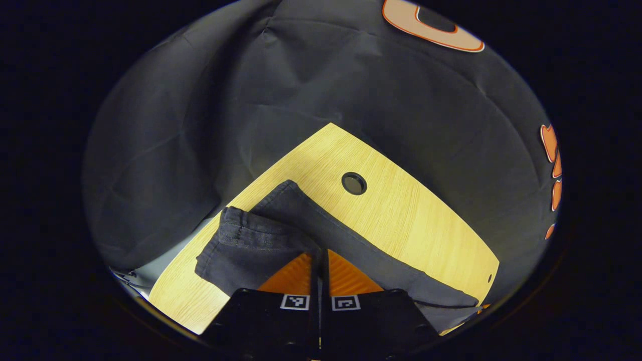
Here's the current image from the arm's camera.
What's the depth of the light wooden table near 411,215 in this frame in centimeters?
Approx. 32.4 centimeters
What's the depth of the spot at 375,173 in this frame in centimeters?
Approx. 36.7 centimeters
What's the depth of the spot at 235,101 in this frame in centimeters?
Approx. 38.2 centimeters
